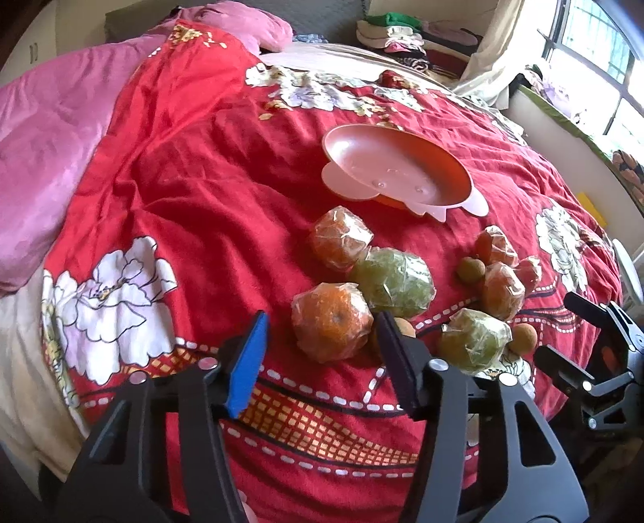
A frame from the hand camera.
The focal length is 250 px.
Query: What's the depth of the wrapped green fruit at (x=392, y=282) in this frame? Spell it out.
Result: Thirteen centimetres
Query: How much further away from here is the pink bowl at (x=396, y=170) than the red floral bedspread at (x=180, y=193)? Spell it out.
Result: Seven centimetres
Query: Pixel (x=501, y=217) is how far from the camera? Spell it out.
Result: Twenty-one centimetres
